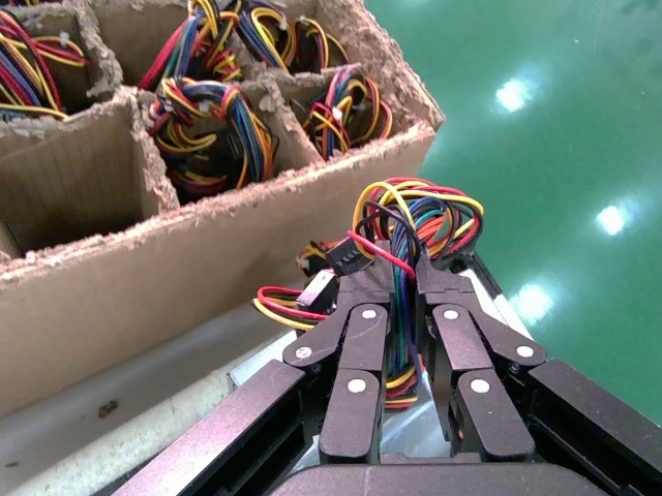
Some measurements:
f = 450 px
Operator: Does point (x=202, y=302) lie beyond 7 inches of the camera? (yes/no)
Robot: Yes.
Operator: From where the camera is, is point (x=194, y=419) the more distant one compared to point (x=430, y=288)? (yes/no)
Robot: Yes.
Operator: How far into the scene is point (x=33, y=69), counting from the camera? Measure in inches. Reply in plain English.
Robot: Somewhere near 10.7 inches.
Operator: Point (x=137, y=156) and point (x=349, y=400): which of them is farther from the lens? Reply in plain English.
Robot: Point (x=137, y=156) lies farther out.
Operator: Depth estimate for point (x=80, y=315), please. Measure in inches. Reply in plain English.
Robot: It's 10.2 inches away.
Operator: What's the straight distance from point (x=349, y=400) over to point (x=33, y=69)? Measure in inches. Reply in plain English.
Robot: That's roughly 11.2 inches.
